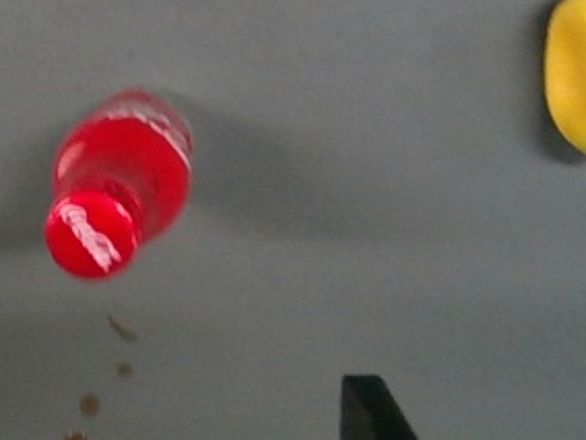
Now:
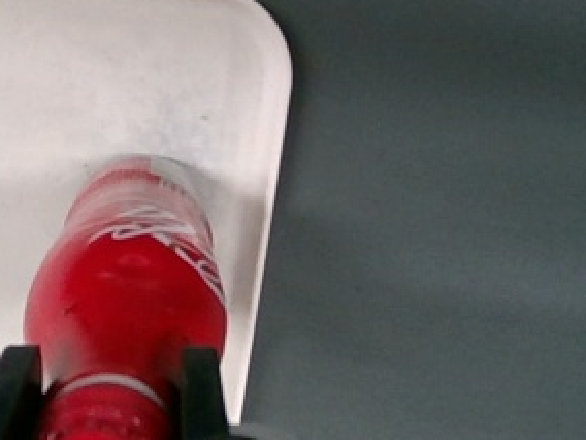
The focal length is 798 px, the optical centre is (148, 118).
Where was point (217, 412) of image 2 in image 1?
on the gripper
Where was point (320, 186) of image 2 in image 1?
out of view
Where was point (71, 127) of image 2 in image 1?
out of view
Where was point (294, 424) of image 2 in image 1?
out of view
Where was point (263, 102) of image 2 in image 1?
out of view
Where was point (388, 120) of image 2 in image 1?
out of view
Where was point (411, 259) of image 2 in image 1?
out of view
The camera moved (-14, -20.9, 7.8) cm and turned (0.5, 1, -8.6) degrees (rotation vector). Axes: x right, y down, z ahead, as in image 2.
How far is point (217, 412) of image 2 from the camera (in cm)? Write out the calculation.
Match in image 1: it moves with the camera, so can't triangulate
Estimated depth ≈ 12.4 cm
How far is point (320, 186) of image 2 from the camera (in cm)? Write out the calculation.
Match in image 1: out of view, so can't triangulate
Estimated depth ≈ 31.2 cm
